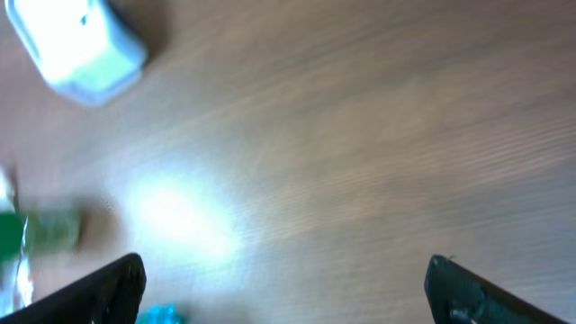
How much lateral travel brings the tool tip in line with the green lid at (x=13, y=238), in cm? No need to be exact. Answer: 28 to the left
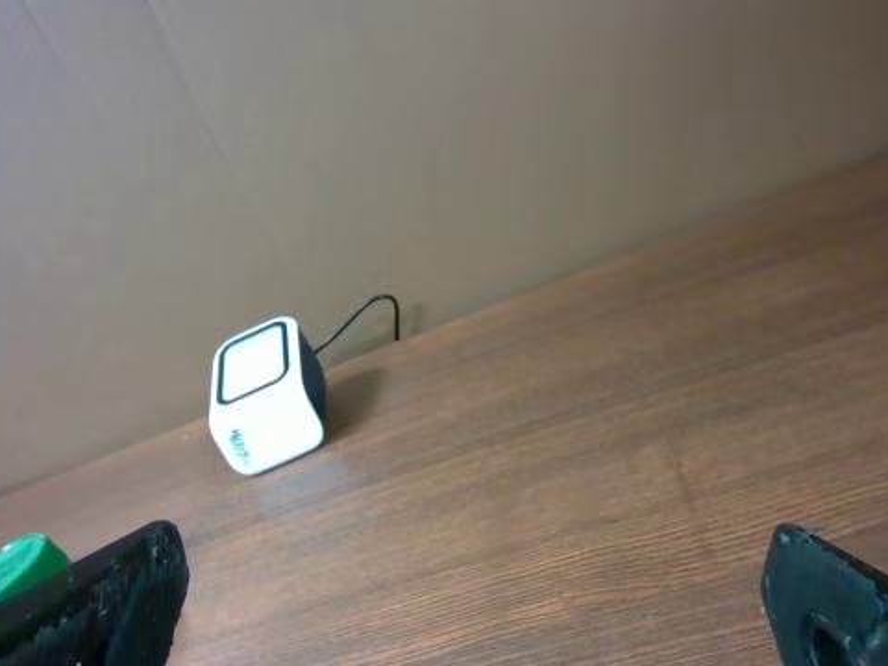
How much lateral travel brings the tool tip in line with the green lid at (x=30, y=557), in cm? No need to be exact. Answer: 28 to the left
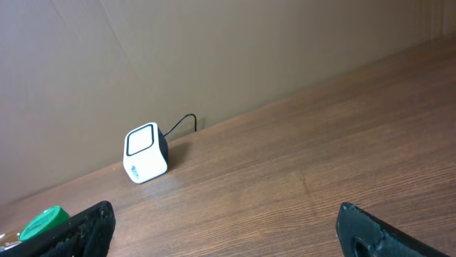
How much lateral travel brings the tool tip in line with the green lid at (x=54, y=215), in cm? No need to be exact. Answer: 28 to the left
